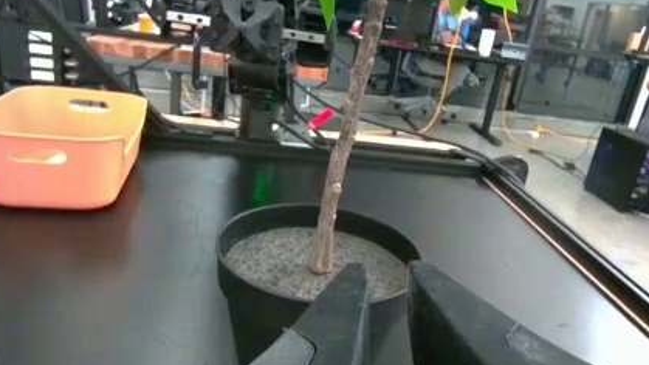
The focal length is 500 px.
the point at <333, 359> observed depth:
6 centimeters.
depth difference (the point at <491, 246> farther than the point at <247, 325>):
28 centimeters.
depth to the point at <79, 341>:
33 centimeters.
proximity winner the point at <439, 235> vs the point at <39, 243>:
The point at <39, 243>.
